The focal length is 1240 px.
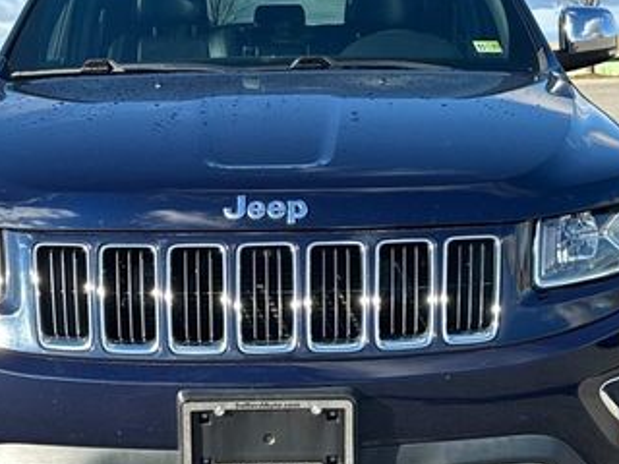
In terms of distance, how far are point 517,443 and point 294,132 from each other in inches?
35.0

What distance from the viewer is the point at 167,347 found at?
8.34 ft

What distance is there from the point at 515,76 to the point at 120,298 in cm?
169

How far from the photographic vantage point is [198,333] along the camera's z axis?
8.39 ft

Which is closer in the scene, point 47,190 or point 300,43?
point 47,190

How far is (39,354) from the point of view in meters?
2.56

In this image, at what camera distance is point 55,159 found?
110 inches

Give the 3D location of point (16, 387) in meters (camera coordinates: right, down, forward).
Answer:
(-0.60, 0.32, 2.53)

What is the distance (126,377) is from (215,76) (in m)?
1.39

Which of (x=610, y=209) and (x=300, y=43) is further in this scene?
(x=300, y=43)

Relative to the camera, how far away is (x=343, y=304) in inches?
101

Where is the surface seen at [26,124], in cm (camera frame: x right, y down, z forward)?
(-71, -27, 312)

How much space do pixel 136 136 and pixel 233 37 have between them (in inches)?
47.8

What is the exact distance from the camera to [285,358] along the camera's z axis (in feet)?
8.31

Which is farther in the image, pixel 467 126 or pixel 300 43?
pixel 300 43

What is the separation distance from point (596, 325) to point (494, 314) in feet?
0.75

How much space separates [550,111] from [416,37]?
95cm

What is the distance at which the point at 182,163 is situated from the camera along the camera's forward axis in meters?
2.71

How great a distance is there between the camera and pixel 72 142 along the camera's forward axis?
2.90 meters

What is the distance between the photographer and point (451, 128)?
9.78ft

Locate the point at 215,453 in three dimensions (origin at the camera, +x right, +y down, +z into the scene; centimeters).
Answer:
(-19, 45, 251)

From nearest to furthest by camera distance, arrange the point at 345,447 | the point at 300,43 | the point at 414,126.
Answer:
the point at 345,447
the point at 414,126
the point at 300,43

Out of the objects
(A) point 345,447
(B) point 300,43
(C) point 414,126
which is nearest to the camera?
(A) point 345,447
